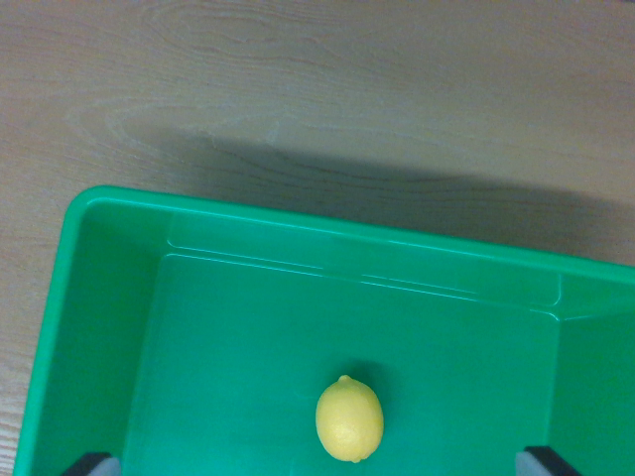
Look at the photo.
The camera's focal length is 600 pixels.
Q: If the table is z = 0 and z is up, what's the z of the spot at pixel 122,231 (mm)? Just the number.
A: 82
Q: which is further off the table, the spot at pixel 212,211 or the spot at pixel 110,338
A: spot at pixel 212,211
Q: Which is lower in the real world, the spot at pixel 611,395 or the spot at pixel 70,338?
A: spot at pixel 611,395
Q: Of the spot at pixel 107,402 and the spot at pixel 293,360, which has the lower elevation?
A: spot at pixel 293,360
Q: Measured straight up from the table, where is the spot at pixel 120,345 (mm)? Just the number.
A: 41
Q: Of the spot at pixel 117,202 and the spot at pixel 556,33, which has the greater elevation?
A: spot at pixel 117,202
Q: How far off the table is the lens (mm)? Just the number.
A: 523
